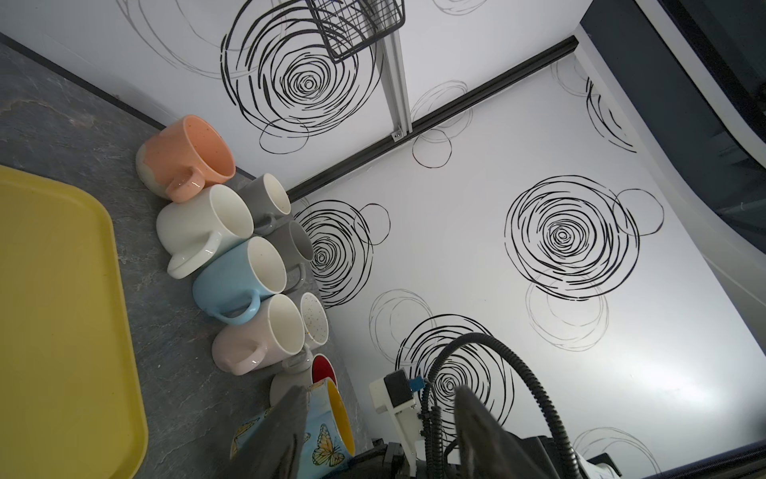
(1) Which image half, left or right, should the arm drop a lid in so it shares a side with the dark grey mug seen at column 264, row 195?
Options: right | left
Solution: left
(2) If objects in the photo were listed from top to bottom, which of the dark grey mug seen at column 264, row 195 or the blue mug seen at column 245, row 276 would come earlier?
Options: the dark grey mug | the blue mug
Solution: the dark grey mug
